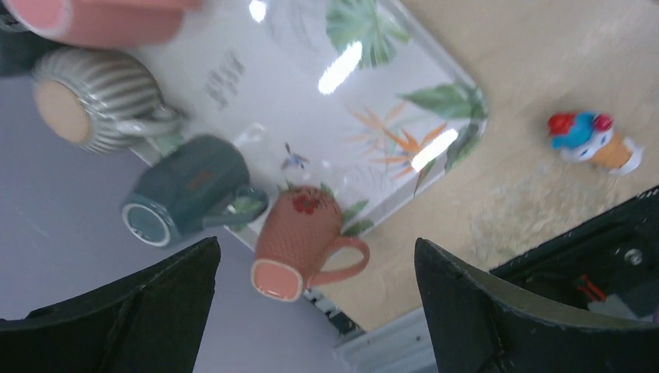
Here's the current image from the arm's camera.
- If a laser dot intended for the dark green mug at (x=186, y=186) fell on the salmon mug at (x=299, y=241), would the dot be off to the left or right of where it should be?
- right
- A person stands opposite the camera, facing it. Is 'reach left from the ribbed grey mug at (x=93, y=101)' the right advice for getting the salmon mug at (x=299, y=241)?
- yes
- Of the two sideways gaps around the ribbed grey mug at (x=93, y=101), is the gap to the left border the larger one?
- no
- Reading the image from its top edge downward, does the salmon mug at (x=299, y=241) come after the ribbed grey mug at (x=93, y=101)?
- yes
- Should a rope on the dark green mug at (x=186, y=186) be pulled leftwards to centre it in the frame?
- no
